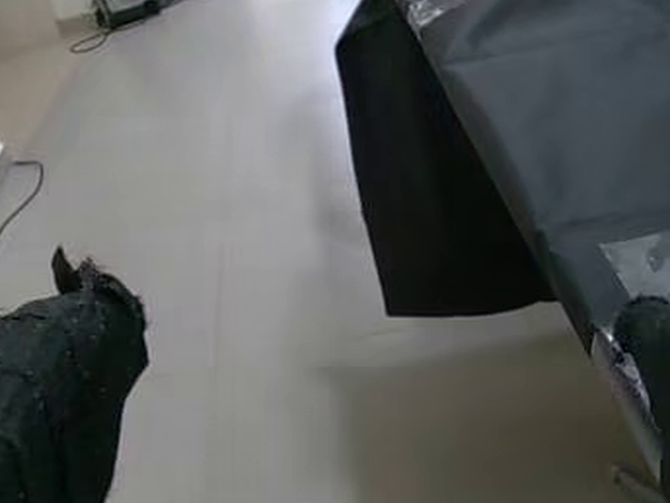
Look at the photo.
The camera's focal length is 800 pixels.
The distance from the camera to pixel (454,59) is 53.8 centimeters.
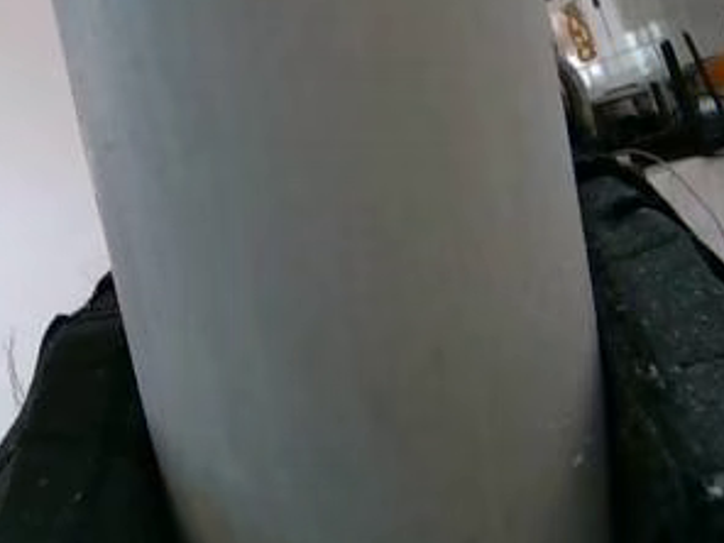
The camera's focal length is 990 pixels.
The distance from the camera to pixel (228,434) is 6.5 centimeters.
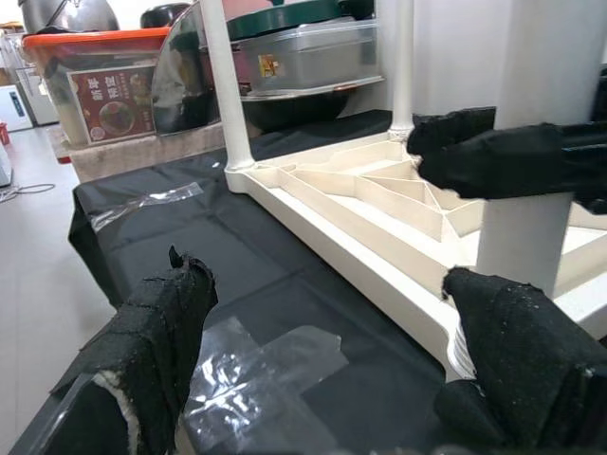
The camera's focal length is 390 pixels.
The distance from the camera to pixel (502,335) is 7.9 centimeters.
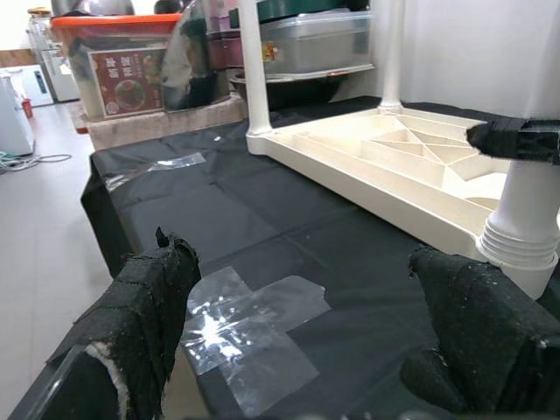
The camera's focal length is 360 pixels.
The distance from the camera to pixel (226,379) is 25.1 centimeters.
